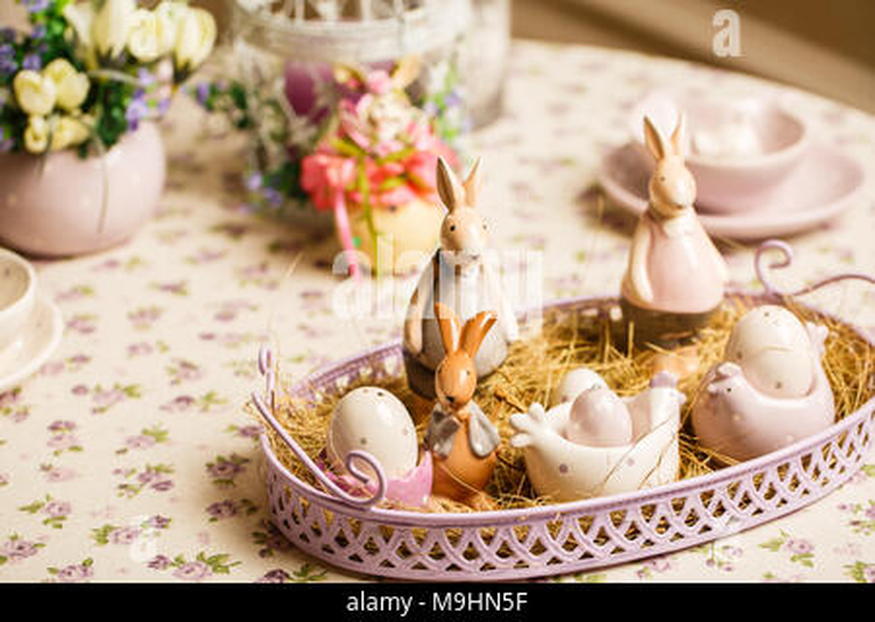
Prompt: What is the real-world size of the pink ceramic bowl at x=728, y=168 at its longest? Use a full sentence.
Response: The length of the pink ceramic bowl at x=728, y=168 is about 0.110 metres.

Prompt: What's the actual width across the white ceramic egg at x=772, y=352? Use a full sentence.
Response: The white ceramic egg at x=772, y=352 measures 0.050 metres across.

Prompt: What is the longest dimension of the tall brown bunny figurine at x=455, y=288? Use a full sentence.
Response: Based on the photo, the length of the tall brown bunny figurine at x=455, y=288 is estimated at 0.131 metres.

Prompt: Give me the range from the camera to the white ceramic egg at x=772, y=352. Use a full sentence.
Response: The white ceramic egg at x=772, y=352 is at a depth of 0.902 metres.

Prompt: Is the tall brown bunny figurine at x=455, y=288 nearer the camera than the pink plate at x=778, y=205, or is it the reverse? Use a full sentence.
Response: Of the tall brown bunny figurine at x=455, y=288 and the pink plate at x=778, y=205, the camera is closer to the tall brown bunny figurine.

Prompt: Not the pixel distance, the real one: how far is the white ceramic egg at x=772, y=352 from the pink plate at x=778, y=205? Use a full sentence.
Response: The straight-line distance between the white ceramic egg at x=772, y=352 and the pink plate at x=778, y=205 is 0.308 metres.

Prompt: check: width of the white speckled egg at x=374, y=430 < 0.08 metres?
Response: Yes.

